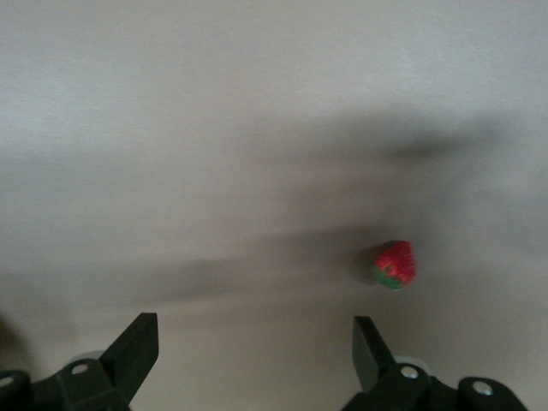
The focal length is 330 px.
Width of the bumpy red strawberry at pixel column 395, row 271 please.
31 mm.
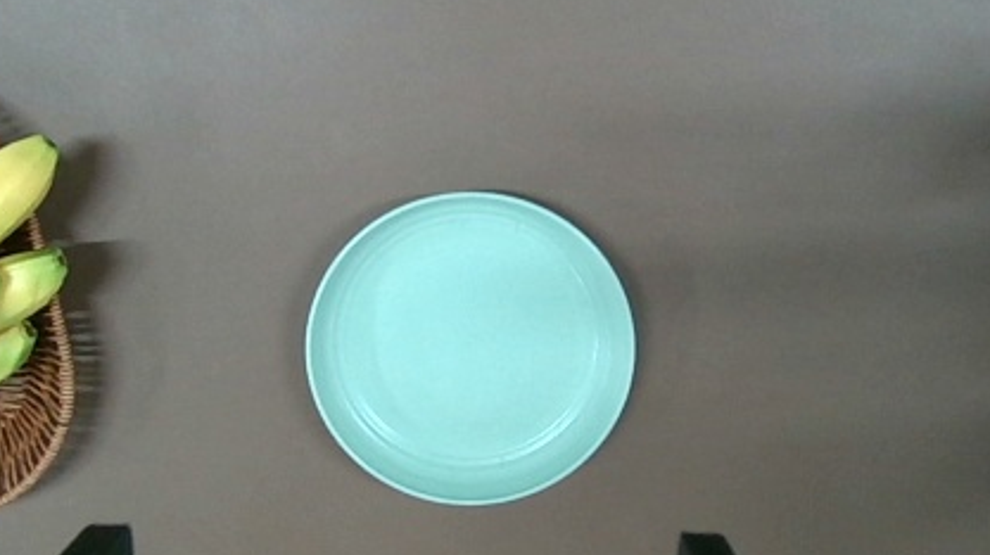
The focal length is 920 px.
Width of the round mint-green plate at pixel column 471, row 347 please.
199 mm.
